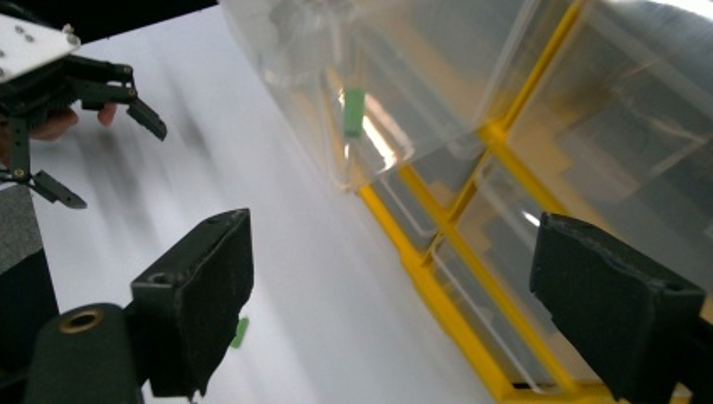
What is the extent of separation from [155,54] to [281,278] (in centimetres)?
35.1

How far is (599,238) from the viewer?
0.08 m

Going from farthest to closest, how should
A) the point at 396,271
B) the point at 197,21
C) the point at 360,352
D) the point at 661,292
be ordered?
the point at 197,21, the point at 396,271, the point at 360,352, the point at 661,292

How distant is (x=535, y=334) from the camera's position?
0.21 meters

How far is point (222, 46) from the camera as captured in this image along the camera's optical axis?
19.07 inches

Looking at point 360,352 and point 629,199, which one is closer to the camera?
point 629,199

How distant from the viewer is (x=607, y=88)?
11.0 centimetres

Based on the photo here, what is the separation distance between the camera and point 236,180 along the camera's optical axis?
1.286 feet

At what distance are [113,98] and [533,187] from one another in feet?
1.18

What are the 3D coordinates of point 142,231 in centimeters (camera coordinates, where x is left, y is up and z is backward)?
(21.2, -2.8, -36.2)

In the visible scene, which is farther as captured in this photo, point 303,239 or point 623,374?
point 303,239

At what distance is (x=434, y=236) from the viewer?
270 millimetres

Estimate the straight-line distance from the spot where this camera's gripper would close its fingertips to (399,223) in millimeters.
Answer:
231

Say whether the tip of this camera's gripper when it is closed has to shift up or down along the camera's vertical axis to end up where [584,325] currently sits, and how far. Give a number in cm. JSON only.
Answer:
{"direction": "down", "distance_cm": 1.9}

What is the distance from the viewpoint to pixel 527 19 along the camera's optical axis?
0.348 feet

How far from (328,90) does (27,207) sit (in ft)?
4.72

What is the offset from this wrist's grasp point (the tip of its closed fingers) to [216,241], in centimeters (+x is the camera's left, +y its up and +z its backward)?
(3.9, 0.0, 3.4)

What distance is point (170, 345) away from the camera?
0.212 ft

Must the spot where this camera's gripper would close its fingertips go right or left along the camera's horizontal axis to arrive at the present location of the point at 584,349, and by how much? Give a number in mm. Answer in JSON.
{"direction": "right", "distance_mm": 41}

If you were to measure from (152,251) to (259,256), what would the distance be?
10.5 centimetres

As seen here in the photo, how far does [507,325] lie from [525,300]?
3.1cm

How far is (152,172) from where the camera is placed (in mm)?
394

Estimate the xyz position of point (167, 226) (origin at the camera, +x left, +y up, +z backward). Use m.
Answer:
(0.189, -0.023, -0.365)

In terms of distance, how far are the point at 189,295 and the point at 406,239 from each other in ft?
0.94

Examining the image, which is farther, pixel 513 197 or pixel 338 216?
pixel 338 216

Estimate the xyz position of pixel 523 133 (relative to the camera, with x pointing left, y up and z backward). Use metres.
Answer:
(-0.068, 0.028, -0.146)

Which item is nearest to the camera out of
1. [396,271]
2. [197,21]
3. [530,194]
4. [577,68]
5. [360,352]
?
[577,68]
